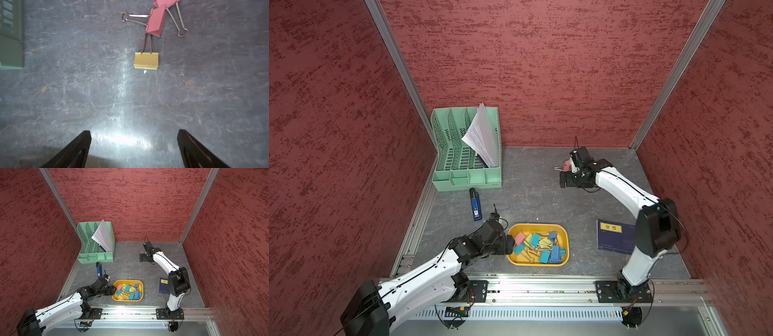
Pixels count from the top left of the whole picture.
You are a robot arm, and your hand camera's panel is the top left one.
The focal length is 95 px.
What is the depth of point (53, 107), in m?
0.250
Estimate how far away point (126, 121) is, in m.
0.225
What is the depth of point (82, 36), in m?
0.236
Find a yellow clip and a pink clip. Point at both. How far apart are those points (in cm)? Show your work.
Yellow clip: at (146, 60), depth ≈ 19.8 cm
Pink clip: at (156, 21), depth ≈ 19.5 cm
Offset across the image ≈ 7.7 cm
Depth offset = 19.8 − 19.5 = 0.3 cm
Straight-line distance = √(offset across the image² + depth offset²) = √(7.7² + 0.3²) = 7.7 cm
